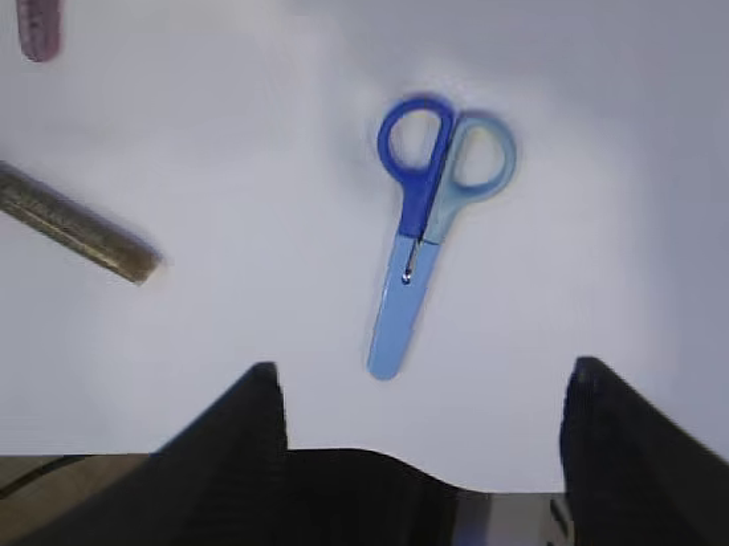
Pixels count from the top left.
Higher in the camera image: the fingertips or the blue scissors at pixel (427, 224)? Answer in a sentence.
In the camera image, the blue scissors at pixel (427, 224) appears higher than the fingertips.
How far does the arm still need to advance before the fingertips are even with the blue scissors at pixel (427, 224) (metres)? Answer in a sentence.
The approach-axis offset between the TCP and the blue scissors at pixel (427, 224) is 0.135 m.
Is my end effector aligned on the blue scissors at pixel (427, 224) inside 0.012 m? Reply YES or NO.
NO.
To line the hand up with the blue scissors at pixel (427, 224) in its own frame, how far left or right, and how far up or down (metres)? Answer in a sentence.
In the end effector's frame, pointing the fingers straight at the blue scissors at pixel (427, 224) calls for a shift of 0.005 m right and 0.026 m down.
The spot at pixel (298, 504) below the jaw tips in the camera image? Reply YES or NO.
YES.
